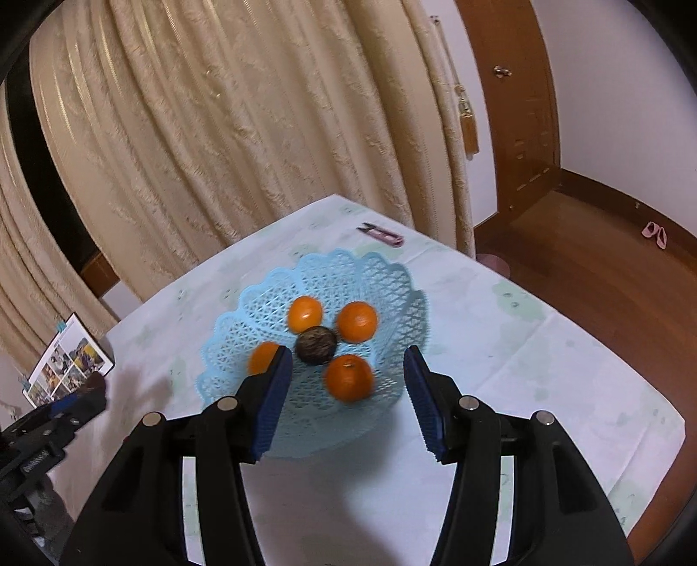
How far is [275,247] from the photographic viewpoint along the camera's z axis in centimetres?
46.3

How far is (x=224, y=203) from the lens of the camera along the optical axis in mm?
701

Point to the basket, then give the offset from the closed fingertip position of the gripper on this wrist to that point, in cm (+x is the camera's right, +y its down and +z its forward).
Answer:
(382, 275), offset (3.4, -4.6, 12.5)

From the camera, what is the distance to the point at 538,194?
1.468m

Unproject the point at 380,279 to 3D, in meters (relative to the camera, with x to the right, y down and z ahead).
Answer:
(0.034, -0.006, 0.257)

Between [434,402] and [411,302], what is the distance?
0.143 meters

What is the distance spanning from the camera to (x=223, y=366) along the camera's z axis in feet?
0.778

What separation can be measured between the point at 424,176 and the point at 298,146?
0.417 meters

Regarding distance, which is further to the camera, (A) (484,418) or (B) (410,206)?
(B) (410,206)

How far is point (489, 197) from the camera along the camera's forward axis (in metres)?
1.235

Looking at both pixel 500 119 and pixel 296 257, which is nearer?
pixel 296 257

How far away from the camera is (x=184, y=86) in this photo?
469 millimetres

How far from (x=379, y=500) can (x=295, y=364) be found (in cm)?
15.2

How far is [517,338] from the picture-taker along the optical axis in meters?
0.195

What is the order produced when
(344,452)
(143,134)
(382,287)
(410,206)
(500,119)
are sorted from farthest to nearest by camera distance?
(500,119)
(410,206)
(143,134)
(382,287)
(344,452)

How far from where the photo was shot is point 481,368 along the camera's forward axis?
19.0cm

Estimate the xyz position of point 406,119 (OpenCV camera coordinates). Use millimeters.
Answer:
(189, -516, 706)

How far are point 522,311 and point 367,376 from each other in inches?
6.22
